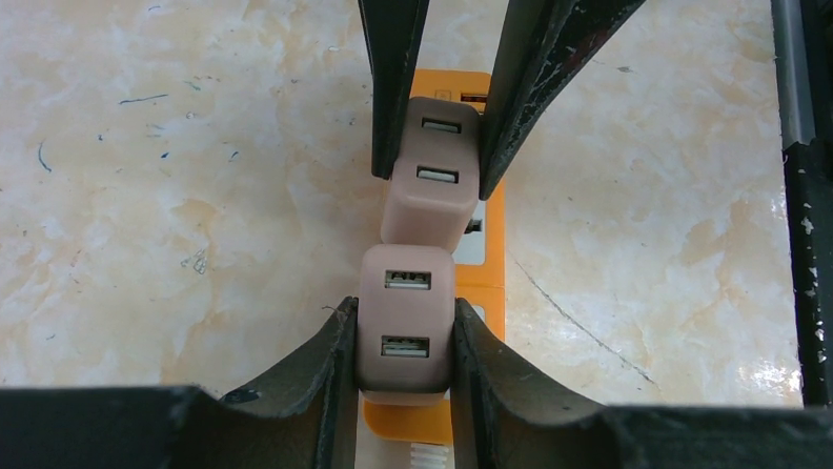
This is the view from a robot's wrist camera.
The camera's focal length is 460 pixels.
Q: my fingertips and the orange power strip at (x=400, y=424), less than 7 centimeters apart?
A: Yes
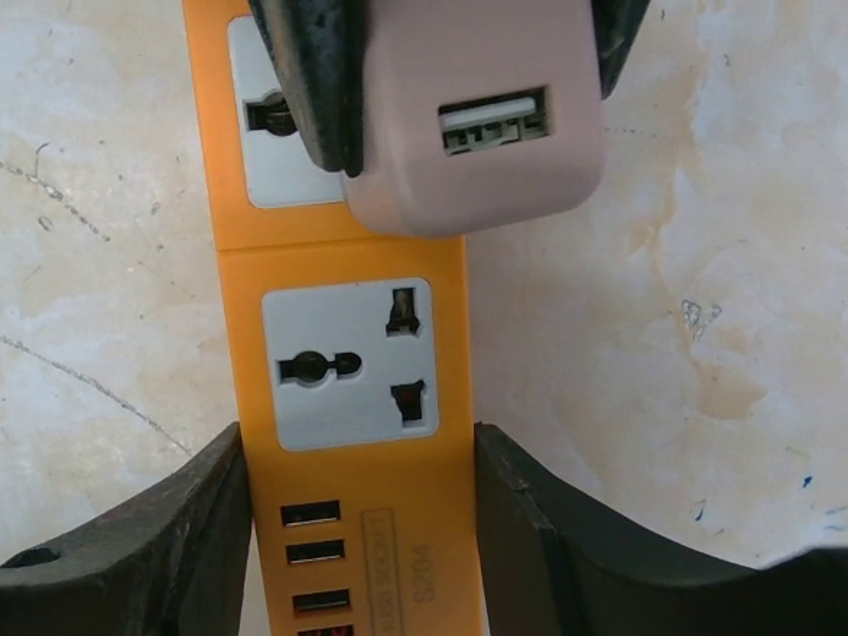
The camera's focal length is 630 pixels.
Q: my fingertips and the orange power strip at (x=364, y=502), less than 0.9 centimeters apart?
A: No
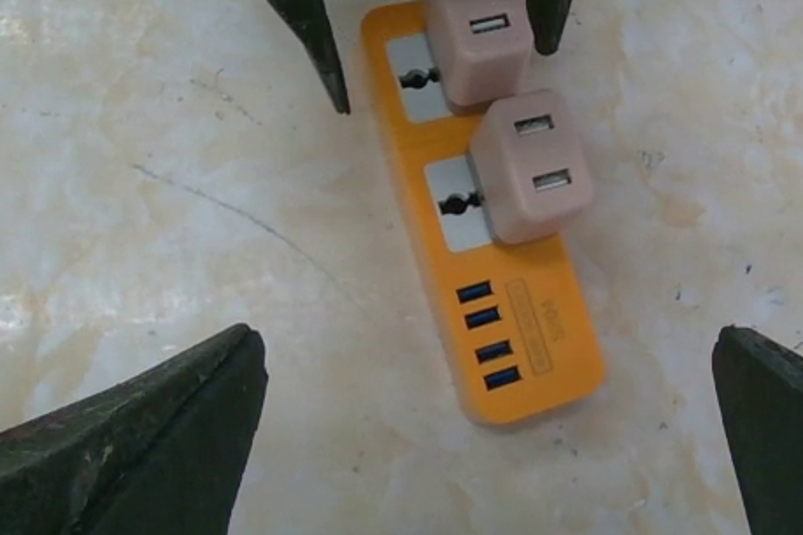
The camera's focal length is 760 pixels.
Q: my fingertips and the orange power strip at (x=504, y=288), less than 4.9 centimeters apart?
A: No
